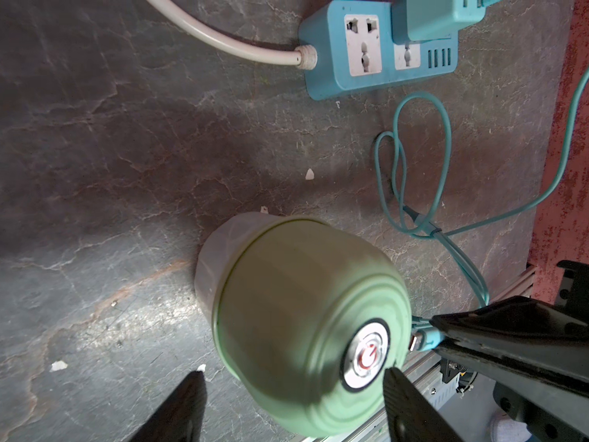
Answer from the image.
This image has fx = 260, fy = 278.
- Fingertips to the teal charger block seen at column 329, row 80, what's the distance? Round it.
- Right now, the teal charger block seen at column 329, row 80 is 17 cm from the gripper tips.
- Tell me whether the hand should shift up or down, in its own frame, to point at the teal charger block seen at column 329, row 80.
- To aim directly at the teal charger block seen at column 329, row 80, the end effector must shift, in its own frame, up.
